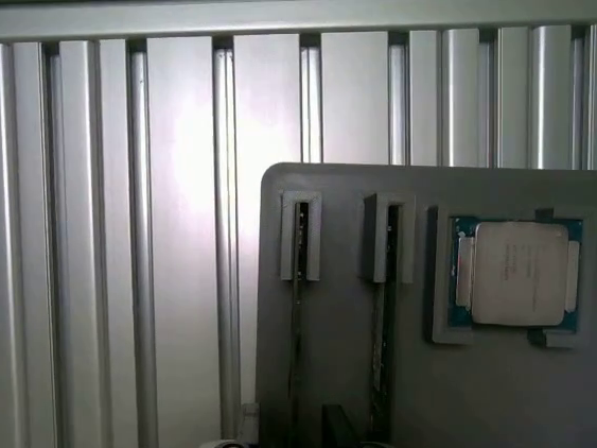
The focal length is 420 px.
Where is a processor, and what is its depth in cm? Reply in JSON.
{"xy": [514, 271], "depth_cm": 16.8}
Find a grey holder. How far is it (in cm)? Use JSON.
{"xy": [514, 424], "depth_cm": 18.4}
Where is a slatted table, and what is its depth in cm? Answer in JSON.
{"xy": [80, 266], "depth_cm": 19.3}
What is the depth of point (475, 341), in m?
0.18
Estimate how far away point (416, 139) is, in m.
0.19
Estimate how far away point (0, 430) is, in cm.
19.6
